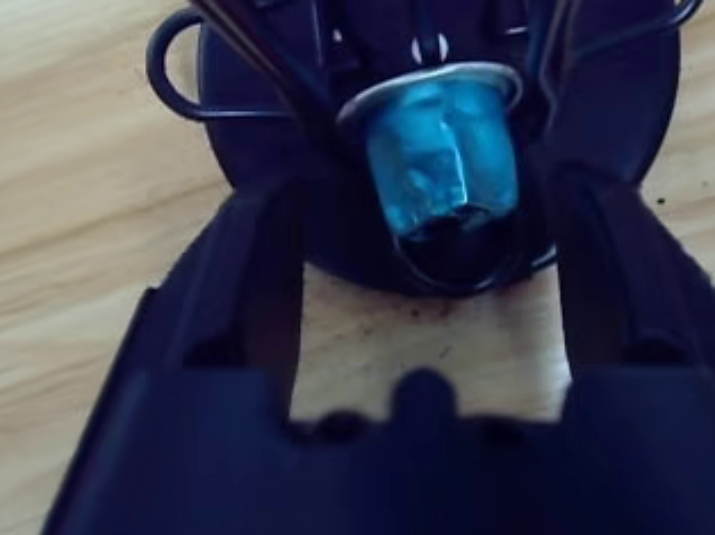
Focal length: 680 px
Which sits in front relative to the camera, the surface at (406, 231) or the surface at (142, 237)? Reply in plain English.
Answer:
The closer one is the surface at (406, 231).
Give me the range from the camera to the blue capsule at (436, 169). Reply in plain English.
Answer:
The depth is 11.7 centimeters.
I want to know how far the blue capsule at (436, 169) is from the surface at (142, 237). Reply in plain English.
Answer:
Just about 8.5 centimeters.
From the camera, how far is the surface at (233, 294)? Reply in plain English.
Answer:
Roughly 8.0 centimeters.
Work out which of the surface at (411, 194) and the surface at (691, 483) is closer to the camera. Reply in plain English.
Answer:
The surface at (691, 483) sits closer.
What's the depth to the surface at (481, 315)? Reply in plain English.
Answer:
15.4 centimeters.
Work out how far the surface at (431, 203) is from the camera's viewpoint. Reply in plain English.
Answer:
The surface at (431, 203) sits about 11.8 centimeters away.
